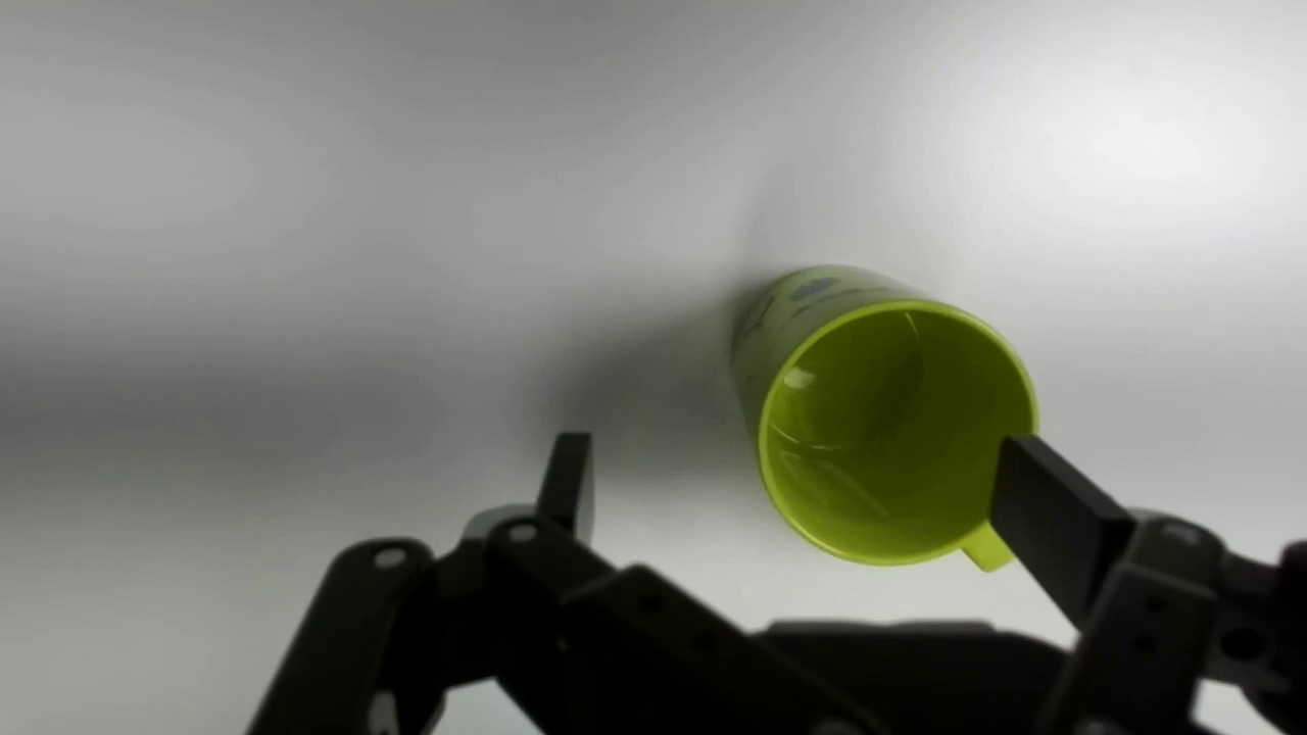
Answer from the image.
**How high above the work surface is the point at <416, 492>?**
0.0 cm

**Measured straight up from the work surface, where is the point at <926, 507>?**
7.0 cm

